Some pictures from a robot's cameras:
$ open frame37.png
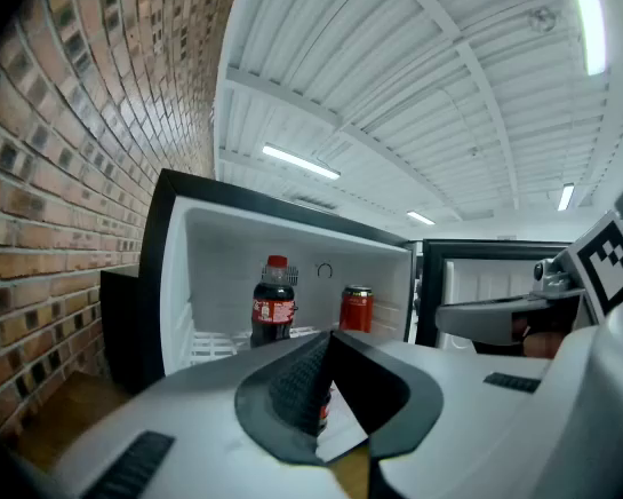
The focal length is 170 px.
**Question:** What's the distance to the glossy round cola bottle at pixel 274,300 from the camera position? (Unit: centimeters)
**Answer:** 22.9 centimeters

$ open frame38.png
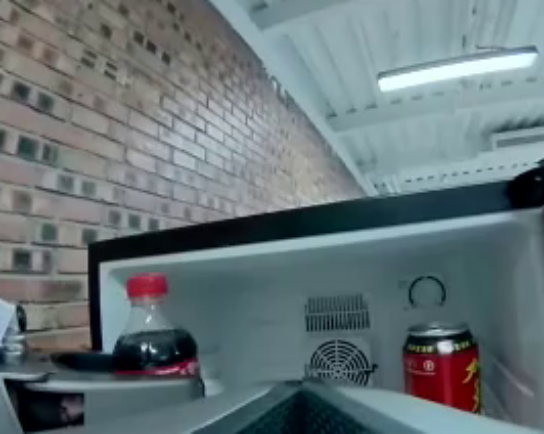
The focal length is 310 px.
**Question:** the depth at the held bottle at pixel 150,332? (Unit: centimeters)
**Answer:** 20.3 centimeters

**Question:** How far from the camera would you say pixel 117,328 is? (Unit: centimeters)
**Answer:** 29.3 centimeters

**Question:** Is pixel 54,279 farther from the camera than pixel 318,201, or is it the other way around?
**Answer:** pixel 318,201

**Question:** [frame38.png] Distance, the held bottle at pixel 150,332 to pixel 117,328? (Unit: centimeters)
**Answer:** 12.1 centimeters

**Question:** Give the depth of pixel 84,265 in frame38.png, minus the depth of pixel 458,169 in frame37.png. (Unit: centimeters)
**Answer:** -127.3 centimeters

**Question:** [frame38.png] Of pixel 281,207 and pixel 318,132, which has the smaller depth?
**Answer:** pixel 281,207

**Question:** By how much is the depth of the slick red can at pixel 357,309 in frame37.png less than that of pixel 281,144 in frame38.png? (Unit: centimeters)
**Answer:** 149.0 centimeters

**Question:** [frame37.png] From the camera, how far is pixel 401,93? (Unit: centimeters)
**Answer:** 113.5 centimeters

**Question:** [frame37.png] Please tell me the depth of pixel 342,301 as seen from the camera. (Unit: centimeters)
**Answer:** 33.4 centimeters

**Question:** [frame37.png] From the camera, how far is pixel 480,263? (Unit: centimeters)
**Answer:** 22.9 centimeters

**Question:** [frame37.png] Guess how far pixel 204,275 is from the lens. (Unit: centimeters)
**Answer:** 30.5 centimeters

